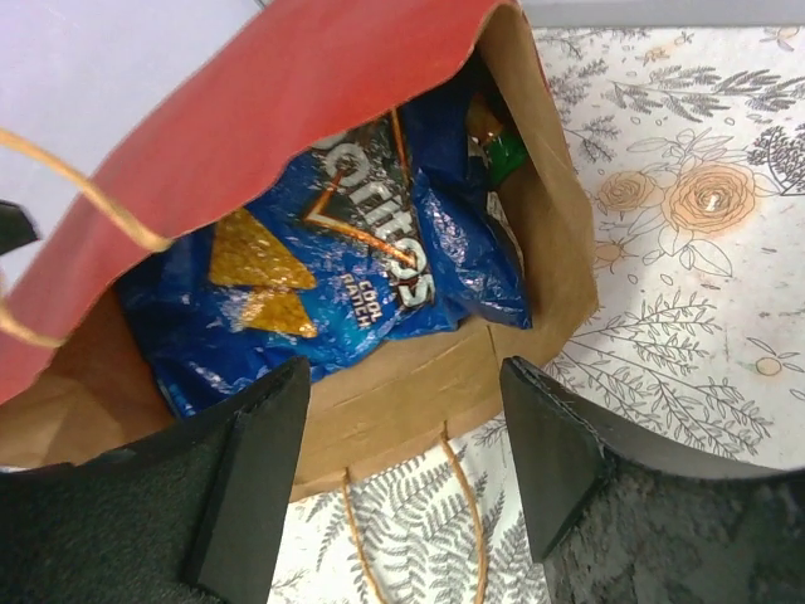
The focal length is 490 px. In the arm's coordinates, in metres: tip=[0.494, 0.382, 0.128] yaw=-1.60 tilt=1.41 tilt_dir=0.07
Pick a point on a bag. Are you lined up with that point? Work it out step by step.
Bag: pixel (375, 395)
Where the gripper would land if lowered straight down: (529, 444)
Offset right in the image ~ -0.089 m
Offset up in the image ~ 0.039 m
Image right, in the arm's axes = (cos(yaw), sin(yaw)) = (cos(-1.60), sin(-1.60)) = (-0.029, -1.000)
Image up, in the arm's axes = (-sin(yaw), cos(yaw)) = (1.000, -0.029)
Move = offset right * image right + offset up * image up = -0.089 * (-0.029, -1.000) + 0.039 * (1.000, -0.029) = (0.042, 0.088) m
Target = tip + move = (0.494, 0.382) + (0.042, 0.088) = (0.536, 0.470) m
Length of the move = sqrt(0.042**2 + 0.088**2) = 0.098 m
Lined up (within 0.02 m)? 0.098 >= 0.02, so no
